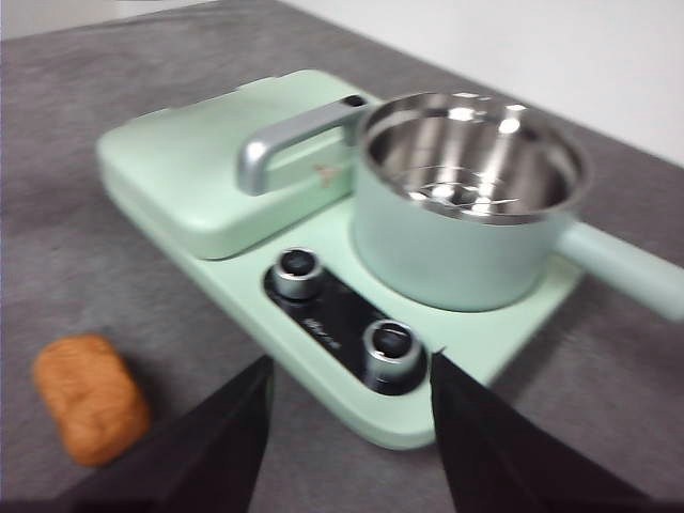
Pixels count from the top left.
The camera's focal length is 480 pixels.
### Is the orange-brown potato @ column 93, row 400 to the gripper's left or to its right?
To reach the orange-brown potato @ column 93, row 400, the hand has to go left.

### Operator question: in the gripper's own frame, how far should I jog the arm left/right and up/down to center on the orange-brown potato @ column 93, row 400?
The alignment correction needed for the orange-brown potato @ column 93, row 400 in gripper coordinates is 14.9 cm to the left and 10.7 cm down.

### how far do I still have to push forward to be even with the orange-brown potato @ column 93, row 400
Along where the gripper points, the separation between its tips and the orange-brown potato @ column 93, row 400 is 12.6 cm.

